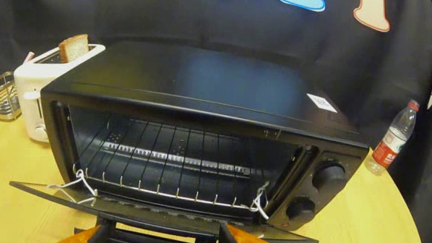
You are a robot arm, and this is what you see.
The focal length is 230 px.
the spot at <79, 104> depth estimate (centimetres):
18.1
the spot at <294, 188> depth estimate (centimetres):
23.1
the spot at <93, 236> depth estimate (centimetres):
10.7
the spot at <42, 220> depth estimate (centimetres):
22.0
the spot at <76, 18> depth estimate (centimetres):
49.7
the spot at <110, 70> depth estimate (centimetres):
23.3
